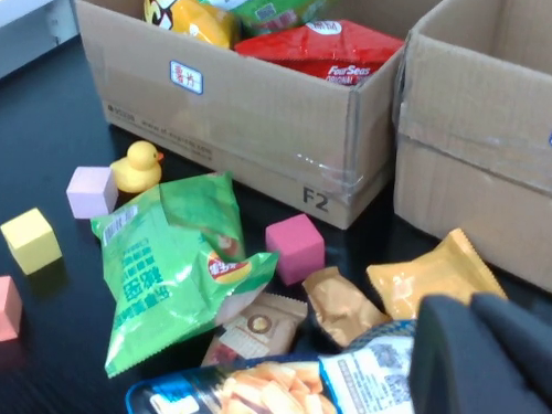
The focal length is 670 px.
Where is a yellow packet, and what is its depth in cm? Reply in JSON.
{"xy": [453, 271], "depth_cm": 51.7}
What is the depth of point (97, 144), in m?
0.716
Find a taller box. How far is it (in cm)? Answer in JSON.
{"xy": [307, 140], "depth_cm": 54.6}
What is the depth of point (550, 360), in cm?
9.2
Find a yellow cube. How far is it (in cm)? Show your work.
Position in the image: (30, 237)
Edges: (19, 217), (45, 265)
Size in the image = √((45 − 19)² + (265 − 217)²) = 55 px
True size ≈ 4.9 cm
Distance from the camera = focal length × true size / size in the image = 670 × 4.9 / 55 = 59.7 cm
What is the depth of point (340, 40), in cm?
57.4
